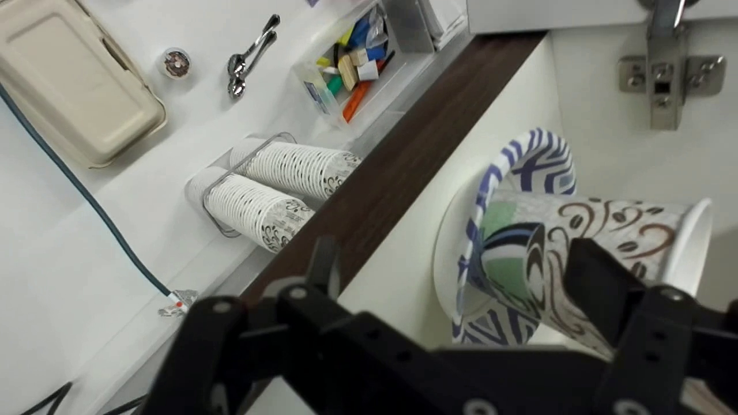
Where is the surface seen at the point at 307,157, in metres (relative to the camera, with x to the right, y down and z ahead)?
(-0.108, -0.086, 0.702)

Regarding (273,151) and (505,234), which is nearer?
(505,234)

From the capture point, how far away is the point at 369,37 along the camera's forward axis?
0.994 m

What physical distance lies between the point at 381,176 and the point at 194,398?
18.4 centimetres

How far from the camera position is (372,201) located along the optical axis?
0.239 metres

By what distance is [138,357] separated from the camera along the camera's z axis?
712 mm

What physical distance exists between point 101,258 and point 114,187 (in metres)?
0.124

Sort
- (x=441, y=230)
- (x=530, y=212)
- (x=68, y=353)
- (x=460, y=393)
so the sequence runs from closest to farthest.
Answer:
(x=460, y=393), (x=530, y=212), (x=441, y=230), (x=68, y=353)

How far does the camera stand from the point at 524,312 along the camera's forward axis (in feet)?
0.746

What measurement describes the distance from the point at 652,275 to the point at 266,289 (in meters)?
0.174

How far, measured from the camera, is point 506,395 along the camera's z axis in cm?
8.1

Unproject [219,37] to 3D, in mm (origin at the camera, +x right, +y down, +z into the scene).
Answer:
(-281, -318, 781)

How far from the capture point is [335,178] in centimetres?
65.2

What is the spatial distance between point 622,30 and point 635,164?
4.11 inches

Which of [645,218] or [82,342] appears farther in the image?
[82,342]

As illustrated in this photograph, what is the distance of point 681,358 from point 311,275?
0.091 metres

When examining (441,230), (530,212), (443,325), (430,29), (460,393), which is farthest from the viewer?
(430,29)

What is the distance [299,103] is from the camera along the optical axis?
930 millimetres

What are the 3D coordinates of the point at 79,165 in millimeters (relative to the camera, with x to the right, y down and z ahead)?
(-462, -69, 668)

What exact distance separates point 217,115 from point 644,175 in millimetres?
716

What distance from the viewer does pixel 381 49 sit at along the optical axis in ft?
3.389

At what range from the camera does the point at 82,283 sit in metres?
0.707

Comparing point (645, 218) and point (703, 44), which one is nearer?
point (645, 218)
